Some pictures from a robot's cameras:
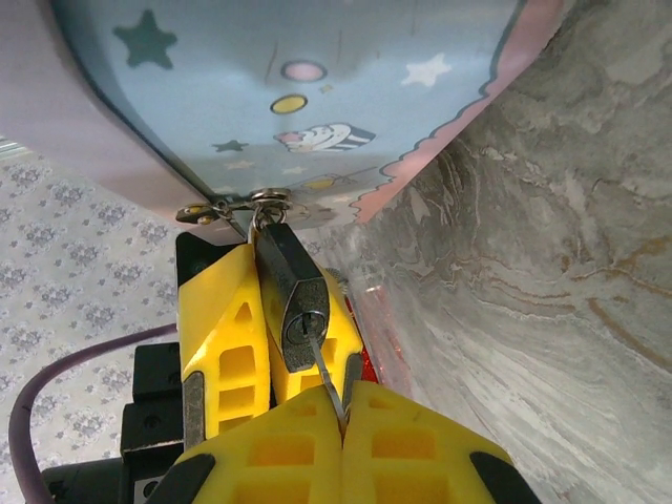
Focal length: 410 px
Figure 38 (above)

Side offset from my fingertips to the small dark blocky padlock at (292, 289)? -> Laterally, the small dark blocky padlock at (292, 289) lies away from the gripper tips by 1.2 cm to the left.
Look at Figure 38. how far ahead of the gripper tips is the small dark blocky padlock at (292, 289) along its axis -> Depth-wise, along the approach, the small dark blocky padlock at (292, 289) lies in front of the fingers by 2.0 cm.
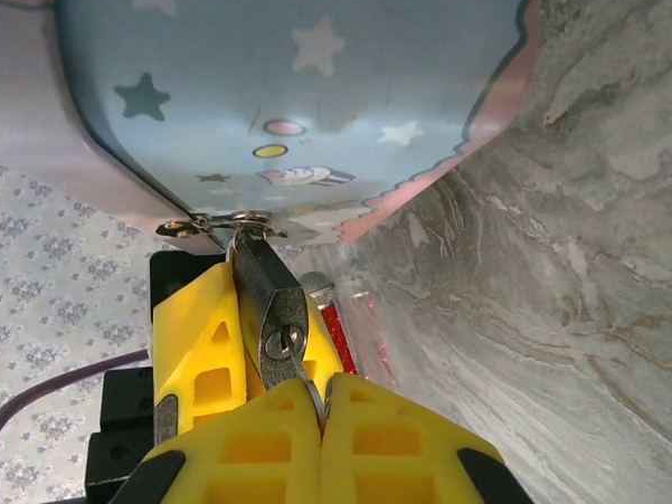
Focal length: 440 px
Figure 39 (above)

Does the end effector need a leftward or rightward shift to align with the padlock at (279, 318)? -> The padlock at (279, 318) is positioned to the gripper's left.
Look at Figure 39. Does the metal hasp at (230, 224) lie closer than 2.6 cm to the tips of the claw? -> no
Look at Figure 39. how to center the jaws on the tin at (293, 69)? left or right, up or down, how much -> The lateral and vertical move bringing the gripper in line with the tin at (293, 69) is 0.4 cm to the left and 6.7 cm up.
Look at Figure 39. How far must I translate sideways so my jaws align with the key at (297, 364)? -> Taken left-right from the claw, the key at (297, 364) is located 0.6 cm to the left.
